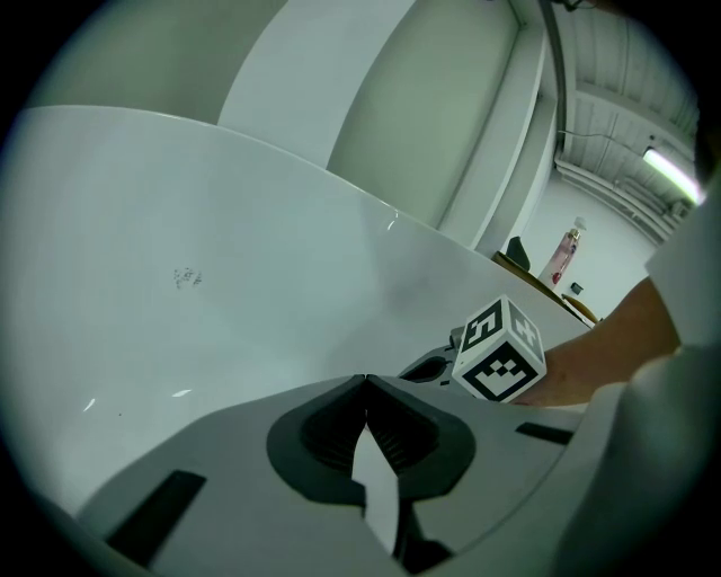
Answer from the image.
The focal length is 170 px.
1. Compute the depth of point (313, 147) in camera coordinates. Reply in plain English.
Approximately 0.25 m.
2. How far would I have to move to get from point (386, 198) to point (343, 151) in a straight line? Reply in plain English.
Straight line: 0.25 m.
3. What distance is point (438, 206) from the camera at? Reply in plain English.
About 0.81 m.
4. distance from camera to point (348, 159)? Reply in plain English.
0.44 m from the camera.
5. What's the depth of point (474, 327) in this frame? Reply in plain English.
0.17 m or so.
6. What depth would a depth sensor at the camera report for point (386, 198)? Reply in plain English.
Roughly 0.60 m.
7. Q: distance between point (438, 206) and point (348, 159)? Reply in plain English.
Around 0.58 m, point to point.
8. What distance separates point (474, 327) from point (313, 147)? Reply in plain English.
I'd say 0.38 m.
